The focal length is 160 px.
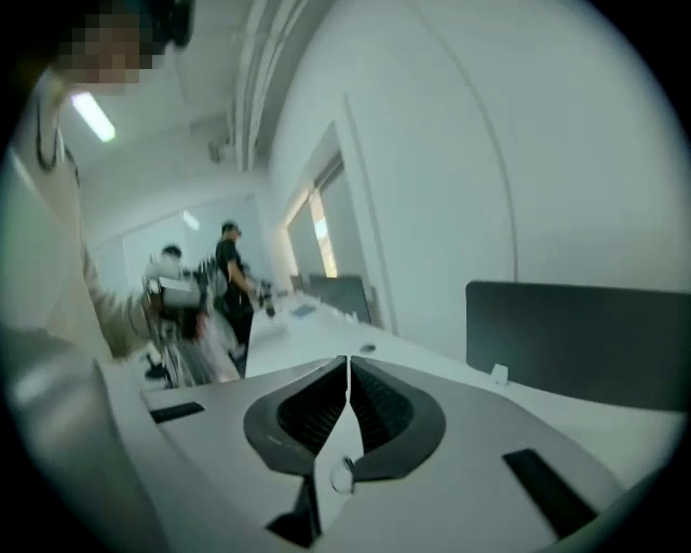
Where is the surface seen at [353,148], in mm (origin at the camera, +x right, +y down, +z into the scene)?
(16, -550, 581)

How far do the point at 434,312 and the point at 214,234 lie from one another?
8.383 ft

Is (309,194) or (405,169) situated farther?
(309,194)

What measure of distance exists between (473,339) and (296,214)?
2025 millimetres

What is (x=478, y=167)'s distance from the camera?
28.6 cm

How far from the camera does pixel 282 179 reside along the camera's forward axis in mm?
1496

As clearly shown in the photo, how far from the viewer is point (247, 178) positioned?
6.266 ft

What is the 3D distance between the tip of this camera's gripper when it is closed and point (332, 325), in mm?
764

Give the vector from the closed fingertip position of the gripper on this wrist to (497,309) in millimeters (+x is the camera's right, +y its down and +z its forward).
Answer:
(297, 7, 147)

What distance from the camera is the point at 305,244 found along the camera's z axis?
184.6 cm

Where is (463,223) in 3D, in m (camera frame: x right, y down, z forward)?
(0.301, -0.148, 0.368)

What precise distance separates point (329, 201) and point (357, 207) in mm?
639

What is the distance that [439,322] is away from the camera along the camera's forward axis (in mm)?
517

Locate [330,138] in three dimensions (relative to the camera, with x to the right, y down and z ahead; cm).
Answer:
(-10.6, -78.5, 74.6)

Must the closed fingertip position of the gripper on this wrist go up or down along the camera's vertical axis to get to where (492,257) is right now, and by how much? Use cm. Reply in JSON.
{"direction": "up", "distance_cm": 10.6}

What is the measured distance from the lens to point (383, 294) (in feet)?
2.28

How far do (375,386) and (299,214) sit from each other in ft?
6.42

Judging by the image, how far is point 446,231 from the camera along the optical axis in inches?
16.45

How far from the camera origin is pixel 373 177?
22.83 inches

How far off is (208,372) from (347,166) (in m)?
1.13

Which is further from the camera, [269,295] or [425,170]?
[269,295]

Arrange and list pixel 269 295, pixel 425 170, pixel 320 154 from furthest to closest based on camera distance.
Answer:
pixel 269 295 → pixel 320 154 → pixel 425 170

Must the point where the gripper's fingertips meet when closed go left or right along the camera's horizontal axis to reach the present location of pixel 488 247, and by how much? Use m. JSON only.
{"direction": "right", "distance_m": 0.352}

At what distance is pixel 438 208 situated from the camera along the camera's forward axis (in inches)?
16.33

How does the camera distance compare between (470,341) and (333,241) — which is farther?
(333,241)

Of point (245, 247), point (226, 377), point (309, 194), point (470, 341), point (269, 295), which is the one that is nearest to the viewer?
point (470, 341)

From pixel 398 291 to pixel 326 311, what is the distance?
1.849 feet
